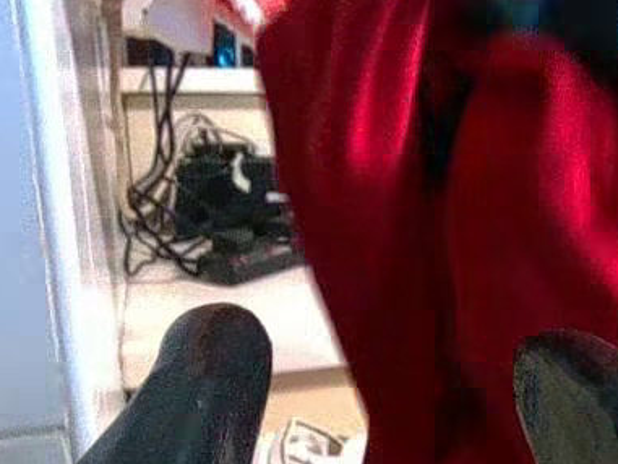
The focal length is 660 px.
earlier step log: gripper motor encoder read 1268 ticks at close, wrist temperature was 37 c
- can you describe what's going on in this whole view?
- a shiny red cloth hangs close to the camera, with two dark gripper fingers poking in from the bottom. behind it on the left there's a pale shelf holding black electronics and a tangle of dark cables. the picture is a bit blurry.
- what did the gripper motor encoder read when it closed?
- 1268 ticks
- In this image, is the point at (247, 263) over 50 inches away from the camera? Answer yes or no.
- no
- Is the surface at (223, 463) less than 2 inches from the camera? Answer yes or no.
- no
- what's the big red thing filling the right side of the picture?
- a piece of shiny red fabric
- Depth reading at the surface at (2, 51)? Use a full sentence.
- The distance from the camera to the surface at (2, 51) is 10.0 inches.
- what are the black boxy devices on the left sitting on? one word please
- shelf
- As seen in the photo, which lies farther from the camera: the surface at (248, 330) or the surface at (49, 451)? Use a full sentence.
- Of the surface at (248, 330) and the surface at (49, 451), the one sitting further away is the surface at (49, 451).
